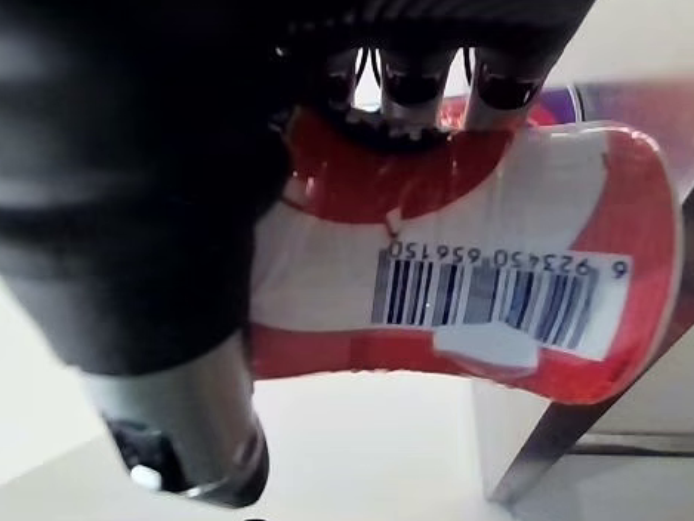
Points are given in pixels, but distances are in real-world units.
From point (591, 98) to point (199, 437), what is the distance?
0.194 meters

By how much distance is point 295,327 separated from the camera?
95mm

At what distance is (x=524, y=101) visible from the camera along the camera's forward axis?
108mm

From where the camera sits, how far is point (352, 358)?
100mm

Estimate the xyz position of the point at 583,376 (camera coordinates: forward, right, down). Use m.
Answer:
(0.093, 0.049, 0.024)

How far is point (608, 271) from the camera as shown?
0.282 ft

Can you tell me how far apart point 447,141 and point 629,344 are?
54mm

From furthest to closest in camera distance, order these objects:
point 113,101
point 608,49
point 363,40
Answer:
1. point 608,49
2. point 363,40
3. point 113,101

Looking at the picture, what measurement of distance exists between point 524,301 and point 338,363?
0.136 feet

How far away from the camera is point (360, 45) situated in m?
0.073

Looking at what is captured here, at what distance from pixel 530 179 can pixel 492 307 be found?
0.027m

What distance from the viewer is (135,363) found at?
6.5 centimetres

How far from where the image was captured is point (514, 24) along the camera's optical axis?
68 mm

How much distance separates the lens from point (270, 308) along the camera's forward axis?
0.307 feet

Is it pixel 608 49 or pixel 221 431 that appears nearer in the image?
pixel 221 431

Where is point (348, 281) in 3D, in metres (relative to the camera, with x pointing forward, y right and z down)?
(0.094, 0.000, 0.005)

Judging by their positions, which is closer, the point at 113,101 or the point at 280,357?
the point at 113,101

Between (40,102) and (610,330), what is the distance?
0.098m

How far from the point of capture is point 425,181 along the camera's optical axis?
0.093m

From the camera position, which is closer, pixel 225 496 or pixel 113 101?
pixel 113 101

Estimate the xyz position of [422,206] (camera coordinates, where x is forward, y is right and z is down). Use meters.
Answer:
(0.092, 0.015, -0.011)

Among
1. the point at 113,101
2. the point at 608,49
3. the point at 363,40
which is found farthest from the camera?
the point at 608,49

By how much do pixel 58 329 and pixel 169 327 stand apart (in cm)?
1.5
